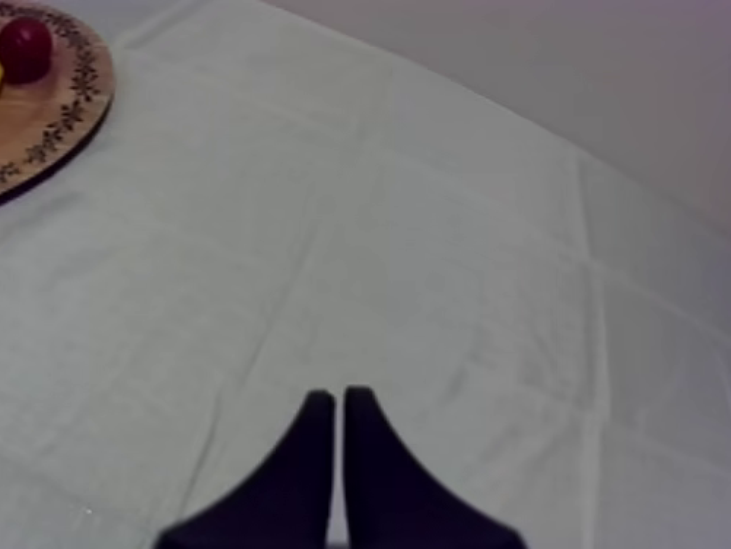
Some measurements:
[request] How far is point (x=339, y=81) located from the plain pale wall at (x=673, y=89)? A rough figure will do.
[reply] 366 mm
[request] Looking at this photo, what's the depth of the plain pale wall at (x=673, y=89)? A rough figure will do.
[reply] 536 mm
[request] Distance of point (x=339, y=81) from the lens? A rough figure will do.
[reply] 541 mm
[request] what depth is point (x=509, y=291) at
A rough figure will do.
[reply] 402 mm
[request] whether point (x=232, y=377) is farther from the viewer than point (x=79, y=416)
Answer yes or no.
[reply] yes
